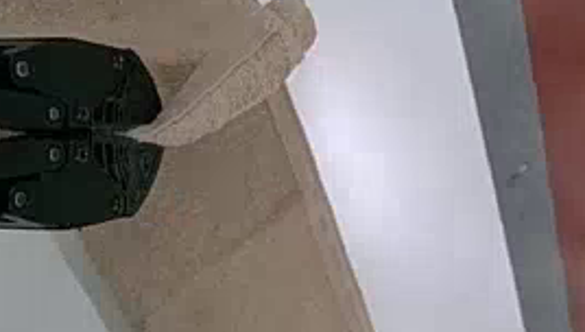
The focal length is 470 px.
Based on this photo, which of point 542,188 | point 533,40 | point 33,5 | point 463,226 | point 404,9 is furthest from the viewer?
point 542,188

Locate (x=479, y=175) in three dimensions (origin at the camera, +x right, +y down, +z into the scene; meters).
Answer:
(0.211, 0.011, 0.521)

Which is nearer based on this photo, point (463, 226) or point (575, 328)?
point (463, 226)

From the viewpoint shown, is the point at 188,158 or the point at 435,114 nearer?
the point at 188,158

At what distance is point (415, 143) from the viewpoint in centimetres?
45.4

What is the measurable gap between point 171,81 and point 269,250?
146mm

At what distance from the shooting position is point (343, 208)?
413mm

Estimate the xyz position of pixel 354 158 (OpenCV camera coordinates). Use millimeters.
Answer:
(55, -7, 412)

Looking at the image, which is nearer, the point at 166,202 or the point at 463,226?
the point at 166,202

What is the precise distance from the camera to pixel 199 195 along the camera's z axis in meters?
0.32

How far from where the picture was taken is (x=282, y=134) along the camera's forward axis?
0.35m

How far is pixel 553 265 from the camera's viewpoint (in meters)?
2.74

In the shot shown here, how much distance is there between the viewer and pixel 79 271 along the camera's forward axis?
0.29 metres

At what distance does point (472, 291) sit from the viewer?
0.55m

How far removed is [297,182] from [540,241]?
8.892 ft

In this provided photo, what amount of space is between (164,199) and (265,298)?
11.5 centimetres

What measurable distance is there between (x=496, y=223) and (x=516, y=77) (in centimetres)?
203.2

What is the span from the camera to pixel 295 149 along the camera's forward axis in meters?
0.36

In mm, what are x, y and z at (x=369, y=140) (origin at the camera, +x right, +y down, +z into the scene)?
(70, -23, 419)

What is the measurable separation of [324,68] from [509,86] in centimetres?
221.6

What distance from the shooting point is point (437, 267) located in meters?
0.50

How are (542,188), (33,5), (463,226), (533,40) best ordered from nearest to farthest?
(33,5), (463,226), (533,40), (542,188)

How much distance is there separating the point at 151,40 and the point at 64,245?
131mm
